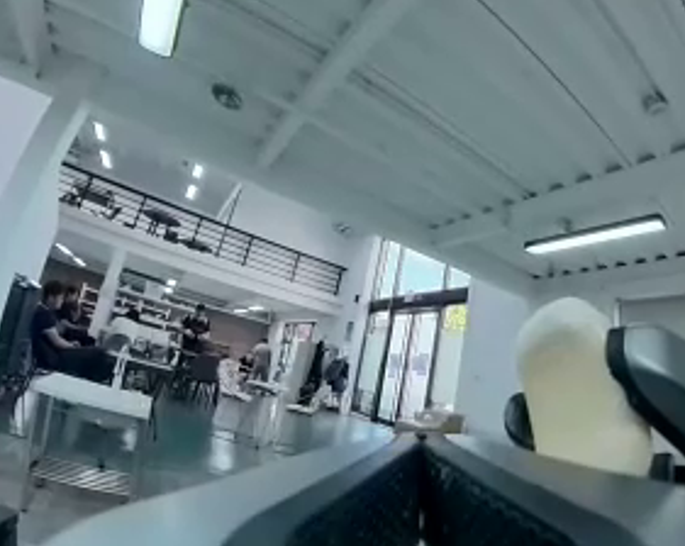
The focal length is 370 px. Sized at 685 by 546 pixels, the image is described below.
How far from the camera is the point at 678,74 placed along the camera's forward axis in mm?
1203

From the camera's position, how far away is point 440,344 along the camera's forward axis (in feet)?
18.621

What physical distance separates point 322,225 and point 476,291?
8.787 feet

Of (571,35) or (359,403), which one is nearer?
(571,35)

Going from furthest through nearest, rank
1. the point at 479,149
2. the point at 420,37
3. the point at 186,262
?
the point at 186,262 → the point at 479,149 → the point at 420,37

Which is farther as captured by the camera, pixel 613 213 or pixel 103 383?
pixel 103 383

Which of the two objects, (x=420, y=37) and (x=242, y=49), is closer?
(x=420, y=37)

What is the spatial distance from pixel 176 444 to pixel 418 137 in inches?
128.40

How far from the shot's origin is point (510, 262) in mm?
4195

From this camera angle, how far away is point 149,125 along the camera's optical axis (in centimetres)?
255.5

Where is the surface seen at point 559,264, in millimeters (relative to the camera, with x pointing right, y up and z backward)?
(2575, 88, -3912)

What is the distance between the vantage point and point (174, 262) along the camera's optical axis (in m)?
5.940

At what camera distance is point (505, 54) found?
1.528 metres

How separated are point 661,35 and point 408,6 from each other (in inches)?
45.81

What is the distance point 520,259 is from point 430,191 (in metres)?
1.811

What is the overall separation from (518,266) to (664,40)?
3.437 m

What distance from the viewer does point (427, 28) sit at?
4.988ft

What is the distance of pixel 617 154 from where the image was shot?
6.238 feet

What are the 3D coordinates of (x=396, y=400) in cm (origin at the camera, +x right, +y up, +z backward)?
(87.7, -220.7, -610.3)

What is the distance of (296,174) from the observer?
309.6 cm

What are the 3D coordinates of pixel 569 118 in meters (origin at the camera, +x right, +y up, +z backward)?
(1.293, 0.909, -1.775)

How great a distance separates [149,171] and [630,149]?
649.5 cm

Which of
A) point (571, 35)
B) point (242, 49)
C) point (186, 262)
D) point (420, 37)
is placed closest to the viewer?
point (571, 35)
